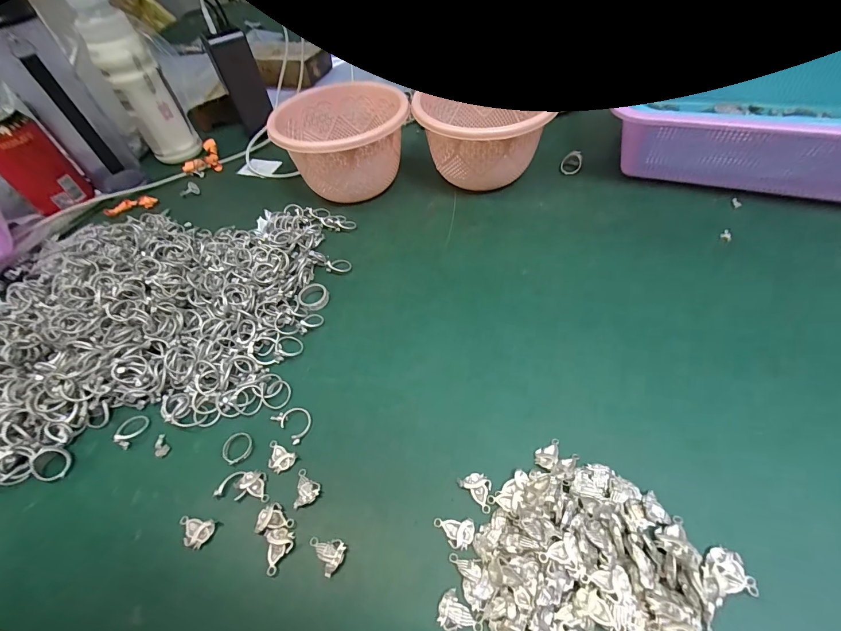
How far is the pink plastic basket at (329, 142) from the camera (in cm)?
43.1
